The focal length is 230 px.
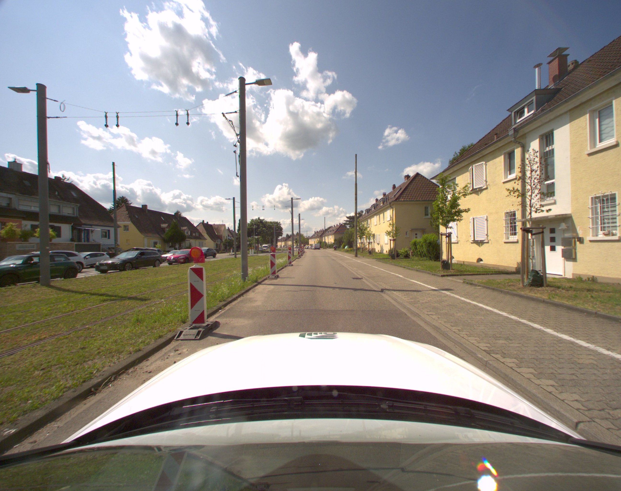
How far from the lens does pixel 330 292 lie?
7178 millimetres

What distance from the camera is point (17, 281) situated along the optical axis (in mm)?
10048

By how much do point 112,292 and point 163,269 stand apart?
8.44 metres

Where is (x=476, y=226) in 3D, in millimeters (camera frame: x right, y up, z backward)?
(9121, 1002, -13083)

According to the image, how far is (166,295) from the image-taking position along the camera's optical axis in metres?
7.94

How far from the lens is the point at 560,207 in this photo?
8.85 m

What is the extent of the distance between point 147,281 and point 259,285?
6740 millimetres

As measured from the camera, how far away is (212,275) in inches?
526

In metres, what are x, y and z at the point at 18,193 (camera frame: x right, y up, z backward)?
(-31.00, 5.19, -24.31)

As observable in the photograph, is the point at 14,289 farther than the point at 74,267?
No

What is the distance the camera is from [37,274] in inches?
424

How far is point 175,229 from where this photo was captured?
4625 cm

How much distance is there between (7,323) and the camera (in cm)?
520

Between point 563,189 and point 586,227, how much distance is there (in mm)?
1657

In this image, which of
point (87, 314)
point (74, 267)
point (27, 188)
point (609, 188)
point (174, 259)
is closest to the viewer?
point (87, 314)

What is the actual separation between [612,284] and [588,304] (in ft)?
11.6

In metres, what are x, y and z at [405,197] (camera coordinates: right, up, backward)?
(10.76, 5.45, -27.51)

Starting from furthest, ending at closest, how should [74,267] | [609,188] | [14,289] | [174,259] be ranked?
[174,259]
[74,267]
[14,289]
[609,188]

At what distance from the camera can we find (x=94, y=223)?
31694 millimetres

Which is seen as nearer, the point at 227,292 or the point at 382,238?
the point at 227,292

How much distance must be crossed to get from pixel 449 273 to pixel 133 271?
18.3 meters

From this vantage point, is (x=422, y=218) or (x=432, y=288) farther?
(x=422, y=218)

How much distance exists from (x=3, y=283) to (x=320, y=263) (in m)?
15.8
